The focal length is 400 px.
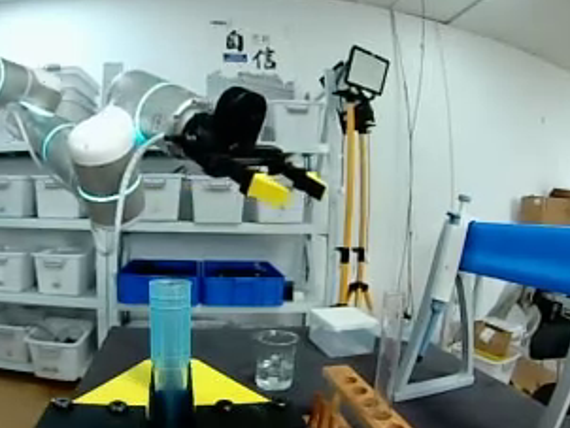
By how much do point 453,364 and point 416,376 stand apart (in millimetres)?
99

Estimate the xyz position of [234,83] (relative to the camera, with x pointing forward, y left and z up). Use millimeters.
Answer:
(2537, 303, 863)

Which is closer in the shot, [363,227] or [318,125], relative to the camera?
[318,125]

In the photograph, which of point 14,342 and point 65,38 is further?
point 65,38

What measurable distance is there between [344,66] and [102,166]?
1652 mm

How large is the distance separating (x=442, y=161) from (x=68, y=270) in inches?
107.64

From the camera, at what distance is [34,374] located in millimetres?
1667

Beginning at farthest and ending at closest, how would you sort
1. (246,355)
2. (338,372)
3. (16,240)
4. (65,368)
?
(16,240) > (65,368) > (246,355) > (338,372)

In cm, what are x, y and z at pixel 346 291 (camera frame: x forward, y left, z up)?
(205.2, -33.2, -39.6)

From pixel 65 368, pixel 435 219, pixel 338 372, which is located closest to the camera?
pixel 338 372

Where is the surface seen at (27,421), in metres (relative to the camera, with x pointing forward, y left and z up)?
(1.357, 1.113, -0.979)

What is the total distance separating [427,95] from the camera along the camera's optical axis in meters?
2.946

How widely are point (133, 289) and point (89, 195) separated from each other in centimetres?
145.2

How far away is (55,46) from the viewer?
2248 mm

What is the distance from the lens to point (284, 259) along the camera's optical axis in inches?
103.76

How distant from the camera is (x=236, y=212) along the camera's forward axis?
6.424ft

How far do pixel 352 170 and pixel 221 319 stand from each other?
1.164m

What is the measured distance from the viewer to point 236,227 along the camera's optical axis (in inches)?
77.48

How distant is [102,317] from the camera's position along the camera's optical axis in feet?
6.102

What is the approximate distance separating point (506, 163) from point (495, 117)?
397 millimetres

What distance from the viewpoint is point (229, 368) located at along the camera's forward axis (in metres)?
0.659

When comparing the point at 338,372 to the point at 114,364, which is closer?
the point at 338,372

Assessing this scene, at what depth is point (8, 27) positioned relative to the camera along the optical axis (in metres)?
2.149
